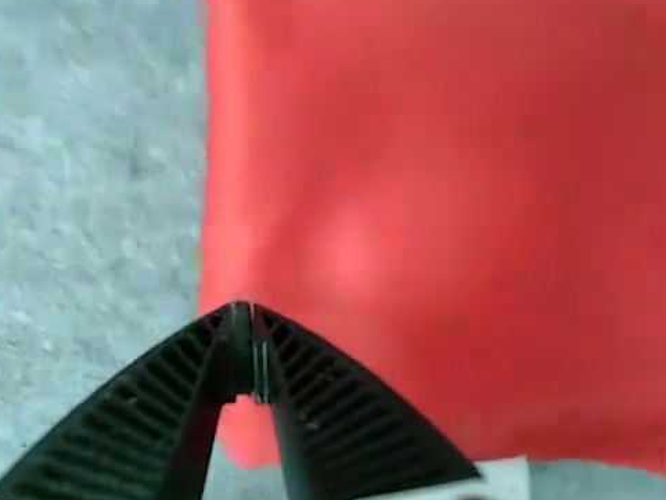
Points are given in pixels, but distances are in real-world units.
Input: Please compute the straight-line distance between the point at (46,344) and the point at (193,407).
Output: 13.0 centimeters
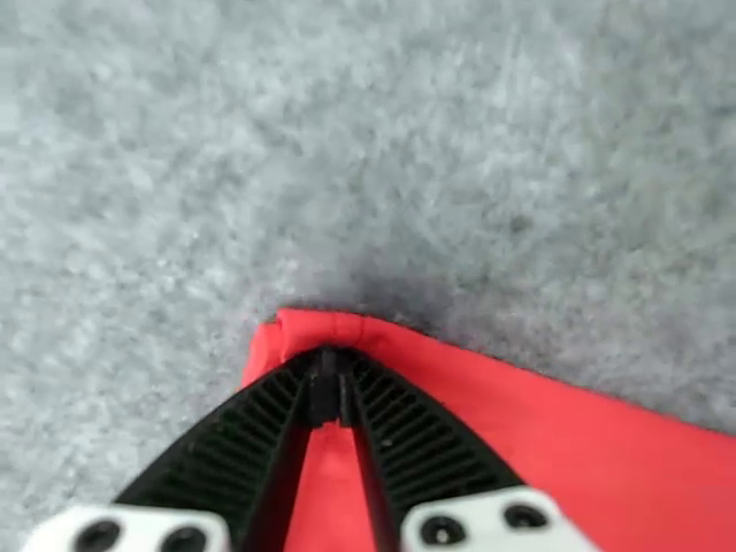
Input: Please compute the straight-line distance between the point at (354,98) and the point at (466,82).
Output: 2.0 centimeters
